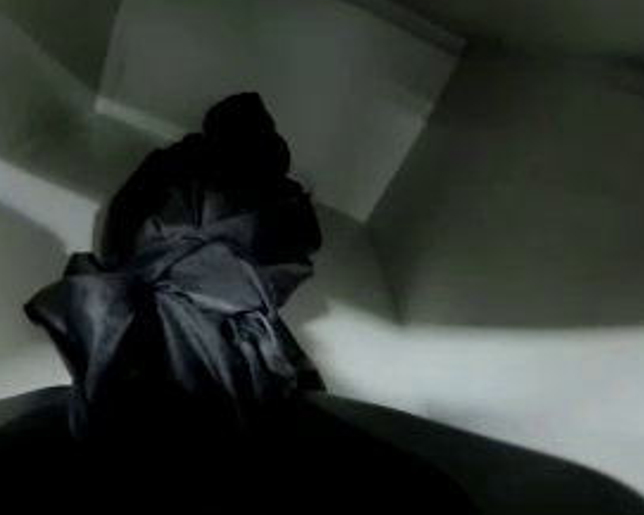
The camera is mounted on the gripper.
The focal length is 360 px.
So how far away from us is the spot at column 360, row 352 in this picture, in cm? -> It's 24.1 centimeters away.
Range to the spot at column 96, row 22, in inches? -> I'd estimate 8.5 inches.
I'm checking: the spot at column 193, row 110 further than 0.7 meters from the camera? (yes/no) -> No
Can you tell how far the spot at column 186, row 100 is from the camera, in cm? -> That's 29.7 centimeters.
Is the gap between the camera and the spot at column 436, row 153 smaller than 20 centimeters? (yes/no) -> No
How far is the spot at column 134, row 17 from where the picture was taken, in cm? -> Around 24.7 centimeters.
